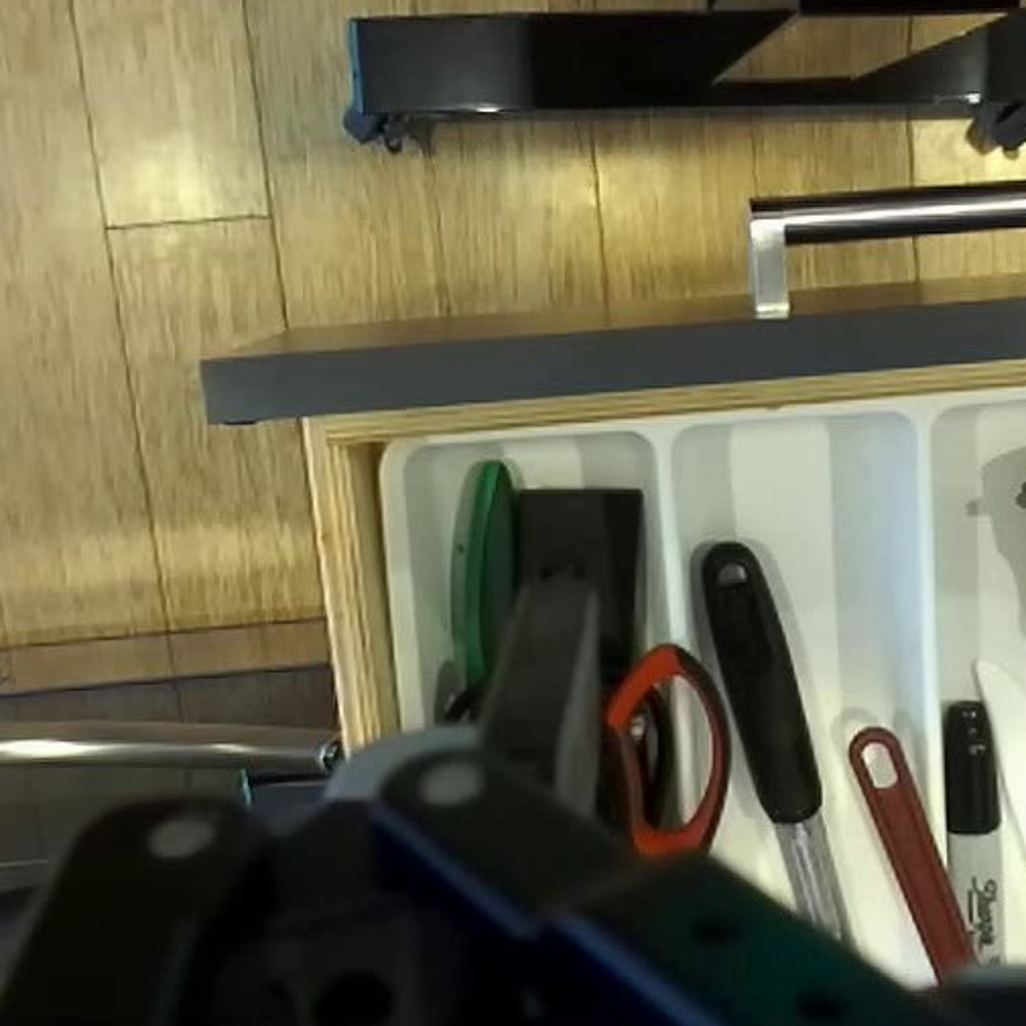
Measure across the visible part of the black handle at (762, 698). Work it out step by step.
Physical size ≈ 11.2 cm
Opposite edges: (723, 542), (793, 822)
Size in the image = √((793 − 723)² + (822 − 542)²) = 289 px
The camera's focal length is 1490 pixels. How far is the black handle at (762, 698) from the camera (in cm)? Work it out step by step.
Distance = focal length × physical size ÷ size in the image = 1490 × 11.2 ÷ 289 = 57.7 cm
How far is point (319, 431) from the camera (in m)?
0.51
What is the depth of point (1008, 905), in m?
0.61
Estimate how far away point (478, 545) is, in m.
0.56
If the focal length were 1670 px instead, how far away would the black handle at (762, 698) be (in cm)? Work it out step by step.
Distance = focal length × physical size ÷ size in the image = 1670 × 11.2 ÷ 289 = 64.7 cm
